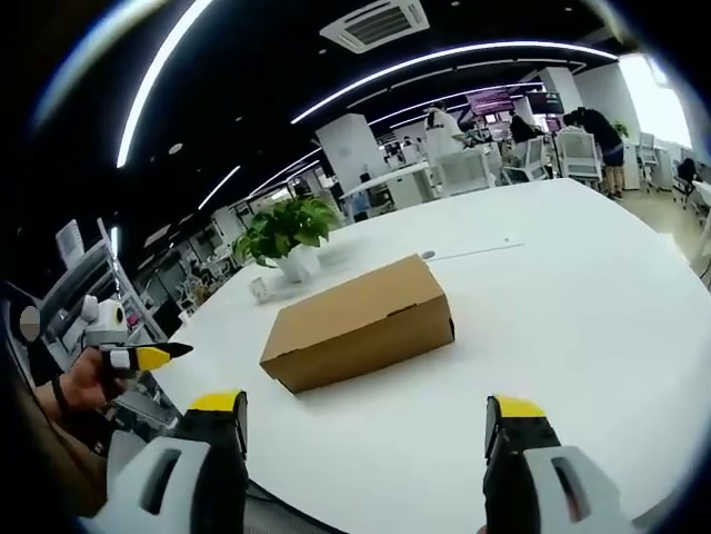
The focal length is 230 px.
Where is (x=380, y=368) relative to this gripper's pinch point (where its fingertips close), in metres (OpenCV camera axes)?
(0.012, 0.071, 0.218)

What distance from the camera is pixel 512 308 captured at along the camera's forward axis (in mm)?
325

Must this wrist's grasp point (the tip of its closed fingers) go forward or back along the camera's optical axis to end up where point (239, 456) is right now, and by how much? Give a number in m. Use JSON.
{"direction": "back", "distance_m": 0.066}

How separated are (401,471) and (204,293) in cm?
549.3

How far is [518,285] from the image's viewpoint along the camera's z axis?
1.175 feet

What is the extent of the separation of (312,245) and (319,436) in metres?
0.606

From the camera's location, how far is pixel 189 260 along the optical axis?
510.6 centimetres

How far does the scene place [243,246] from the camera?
2.355 feet

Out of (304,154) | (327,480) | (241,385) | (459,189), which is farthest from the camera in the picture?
(304,154)

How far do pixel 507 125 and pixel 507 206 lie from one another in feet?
9.745

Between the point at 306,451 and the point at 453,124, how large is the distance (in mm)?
3029

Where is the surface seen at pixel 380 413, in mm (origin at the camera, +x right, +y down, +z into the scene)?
(20, 167, 278)

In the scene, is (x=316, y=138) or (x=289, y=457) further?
(x=316, y=138)

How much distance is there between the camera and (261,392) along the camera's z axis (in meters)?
0.402

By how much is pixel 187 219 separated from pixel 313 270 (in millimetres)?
6531

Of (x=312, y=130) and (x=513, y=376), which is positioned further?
(x=312, y=130)

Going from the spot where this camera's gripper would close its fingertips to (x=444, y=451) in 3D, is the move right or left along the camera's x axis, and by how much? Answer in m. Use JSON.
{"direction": "right", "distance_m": 0.075}

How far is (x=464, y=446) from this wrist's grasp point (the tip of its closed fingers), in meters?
0.164

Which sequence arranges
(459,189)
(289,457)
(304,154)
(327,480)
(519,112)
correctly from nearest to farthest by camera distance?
(327,480)
(289,457)
(459,189)
(519,112)
(304,154)

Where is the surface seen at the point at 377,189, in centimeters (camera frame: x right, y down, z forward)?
(23.0, -192.7, 437.7)

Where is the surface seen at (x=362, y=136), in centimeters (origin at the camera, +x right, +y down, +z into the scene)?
(-7.0, -365.7, 485.9)

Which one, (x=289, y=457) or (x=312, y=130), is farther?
(x=312, y=130)

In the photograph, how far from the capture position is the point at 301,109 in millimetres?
3359

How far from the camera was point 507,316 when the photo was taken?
318 mm

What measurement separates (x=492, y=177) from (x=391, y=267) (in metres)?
1.989

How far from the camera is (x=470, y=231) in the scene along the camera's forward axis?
0.617m

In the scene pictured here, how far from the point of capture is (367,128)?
480.4 centimetres
